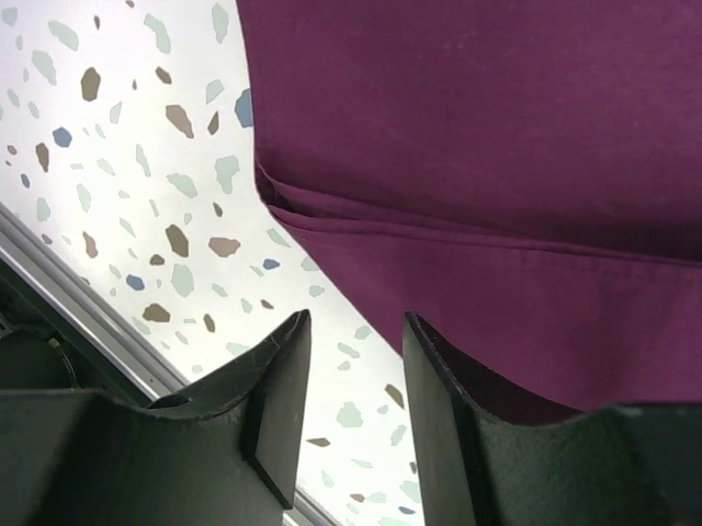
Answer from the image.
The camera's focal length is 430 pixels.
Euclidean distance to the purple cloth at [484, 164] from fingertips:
8.9 centimetres.
